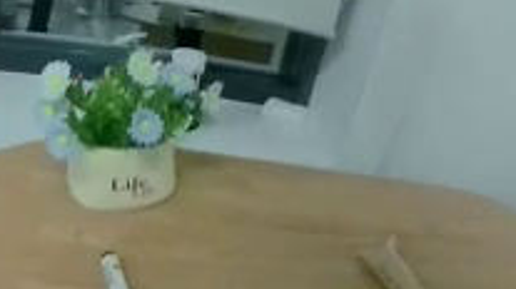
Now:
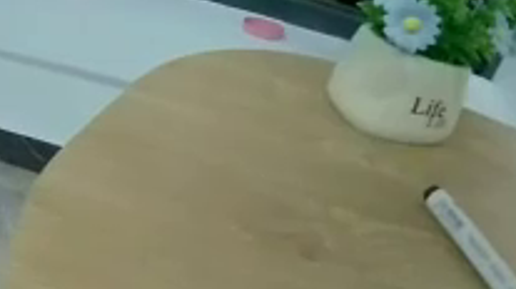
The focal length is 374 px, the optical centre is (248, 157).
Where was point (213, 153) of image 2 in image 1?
out of view
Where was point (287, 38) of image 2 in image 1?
hidden
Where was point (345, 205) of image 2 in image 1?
[33, 278]
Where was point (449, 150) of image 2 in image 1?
[169, 209]
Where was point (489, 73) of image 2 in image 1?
[305, 100]
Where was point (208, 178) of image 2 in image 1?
out of view
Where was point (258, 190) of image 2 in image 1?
out of view
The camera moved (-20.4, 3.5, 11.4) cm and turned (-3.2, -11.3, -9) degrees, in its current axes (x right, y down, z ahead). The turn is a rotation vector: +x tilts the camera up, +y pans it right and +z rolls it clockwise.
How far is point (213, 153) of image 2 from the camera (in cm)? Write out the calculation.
In image 1: out of view, so can't triangulate
Depth ≈ 24.0 cm
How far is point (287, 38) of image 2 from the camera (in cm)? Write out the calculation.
In image 1: hidden, so can't triangulate
Depth ≈ 71.4 cm
